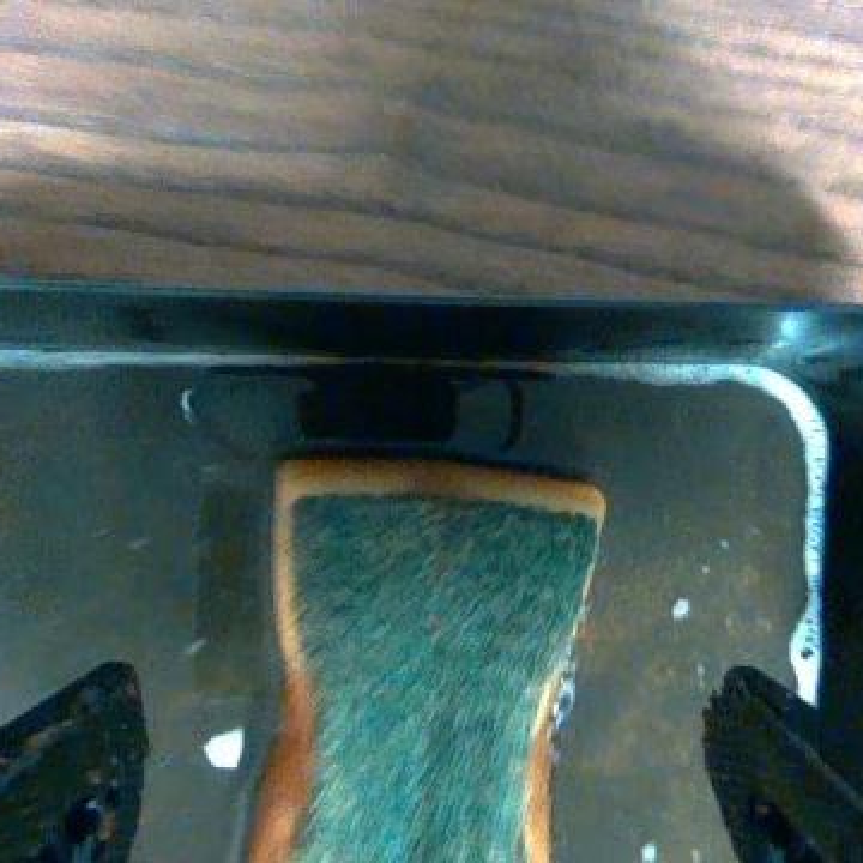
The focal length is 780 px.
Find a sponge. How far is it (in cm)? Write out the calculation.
Location: (435, 552)
Endpoints: (284, 657), (557, 676)
Size in the image = sqrt((557 - 284)**2 + (676 - 657)**2) = 274 px
Real size ~ 4.1 cm
Distance = focal length * real size / size in the image = 780 * 4.1 / 274 = 11.7 cm
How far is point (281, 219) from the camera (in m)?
0.144
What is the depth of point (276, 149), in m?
0.143
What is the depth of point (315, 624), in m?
0.114
